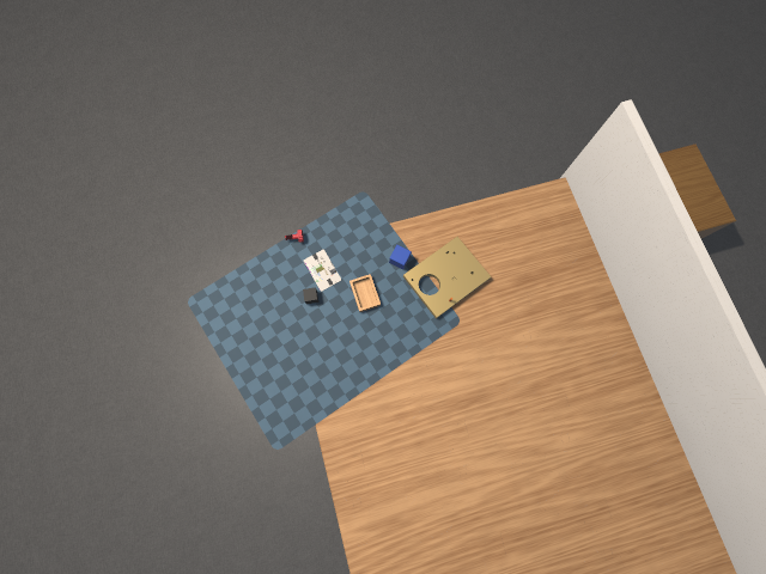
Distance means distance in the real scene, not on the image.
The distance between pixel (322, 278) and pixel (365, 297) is 10.8 cm.
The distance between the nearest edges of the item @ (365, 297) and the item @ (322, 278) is 2.1 cm.
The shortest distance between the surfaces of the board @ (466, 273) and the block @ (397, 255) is 1.2 cm.
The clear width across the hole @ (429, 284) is 4.9 cm.
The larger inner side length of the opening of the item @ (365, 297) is 6.2 cm.
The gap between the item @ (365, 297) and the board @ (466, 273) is 6.9 cm.
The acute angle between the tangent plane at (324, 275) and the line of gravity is 90 degrees.
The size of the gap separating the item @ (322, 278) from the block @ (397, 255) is 11.5 cm.
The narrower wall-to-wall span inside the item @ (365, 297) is 4.0 cm.
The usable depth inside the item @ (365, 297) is 1.2 cm.
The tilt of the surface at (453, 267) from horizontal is 0 degrees.
